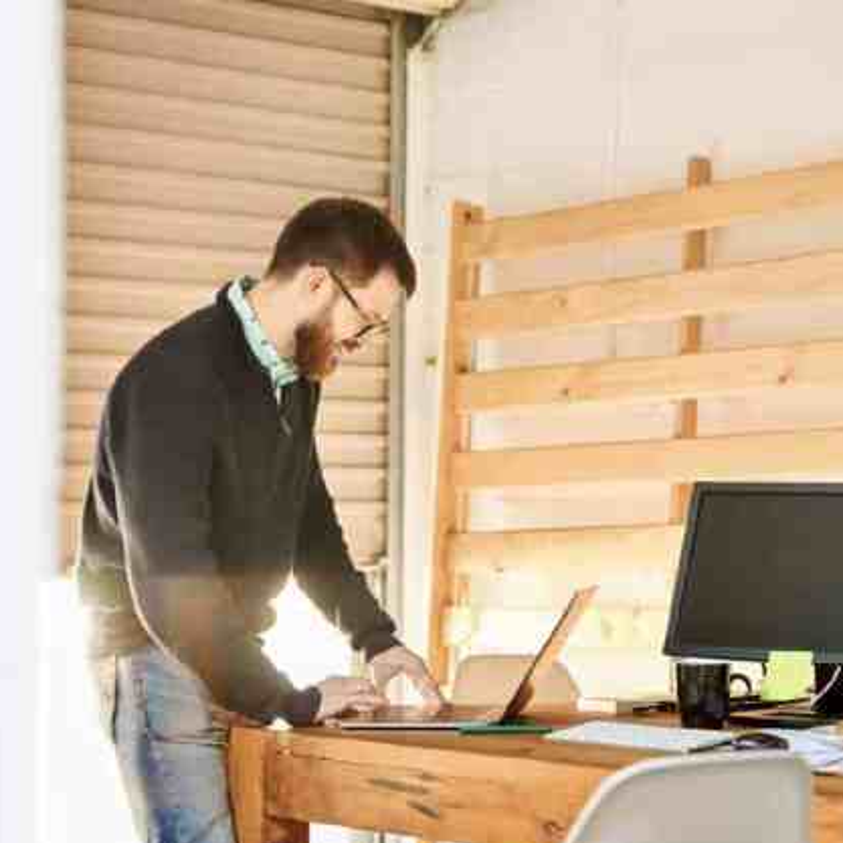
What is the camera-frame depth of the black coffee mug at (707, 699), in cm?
306.8
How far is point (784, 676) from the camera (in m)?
3.23
